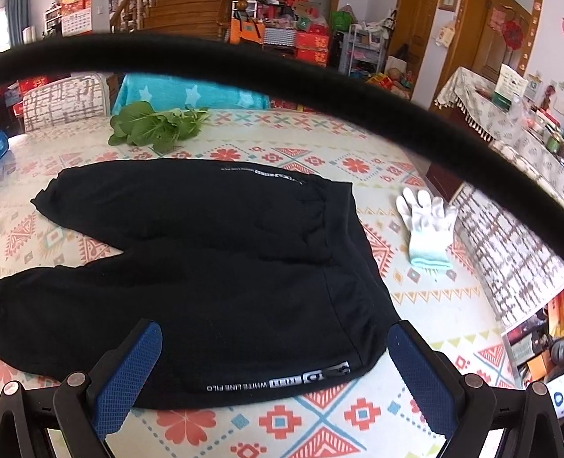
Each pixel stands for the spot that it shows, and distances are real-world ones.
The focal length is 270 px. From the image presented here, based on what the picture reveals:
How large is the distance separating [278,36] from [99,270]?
287.6 cm

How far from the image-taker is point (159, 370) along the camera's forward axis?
0.693ft

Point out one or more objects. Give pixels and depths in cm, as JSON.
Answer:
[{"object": "white glove", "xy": [426, 225], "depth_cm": 38.2}]

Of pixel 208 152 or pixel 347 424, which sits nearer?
pixel 347 424

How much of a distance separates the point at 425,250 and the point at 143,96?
2.735 feet

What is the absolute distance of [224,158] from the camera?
47.8cm

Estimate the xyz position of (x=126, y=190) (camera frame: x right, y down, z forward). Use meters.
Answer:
(-0.250, -0.065, 0.387)

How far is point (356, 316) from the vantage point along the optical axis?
0.273 metres

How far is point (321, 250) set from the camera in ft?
1.061

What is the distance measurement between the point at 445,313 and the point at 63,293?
48.1cm

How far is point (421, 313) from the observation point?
298 mm

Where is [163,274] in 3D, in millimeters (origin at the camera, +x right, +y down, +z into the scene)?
(-131, 50, 280)

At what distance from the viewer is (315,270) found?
0.296 m

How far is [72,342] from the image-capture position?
20.6 centimetres

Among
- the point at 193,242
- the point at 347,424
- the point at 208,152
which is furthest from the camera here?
the point at 208,152

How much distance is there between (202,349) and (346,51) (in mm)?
4160

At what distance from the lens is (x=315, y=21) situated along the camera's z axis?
7.103ft

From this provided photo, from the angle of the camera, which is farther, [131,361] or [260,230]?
[260,230]
